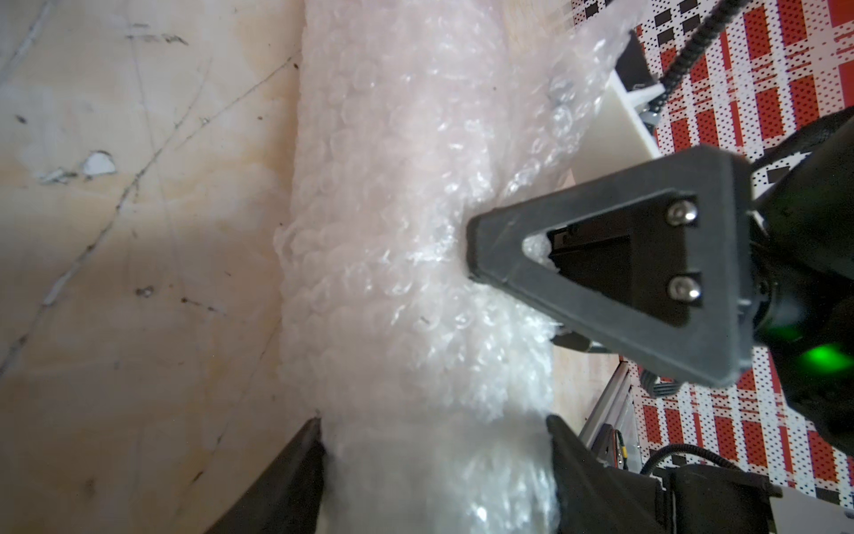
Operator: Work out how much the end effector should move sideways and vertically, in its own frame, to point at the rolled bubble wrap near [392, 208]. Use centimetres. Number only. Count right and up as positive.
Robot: (-1.0, 6.3)
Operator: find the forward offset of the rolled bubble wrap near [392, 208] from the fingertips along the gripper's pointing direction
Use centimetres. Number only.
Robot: 1.8
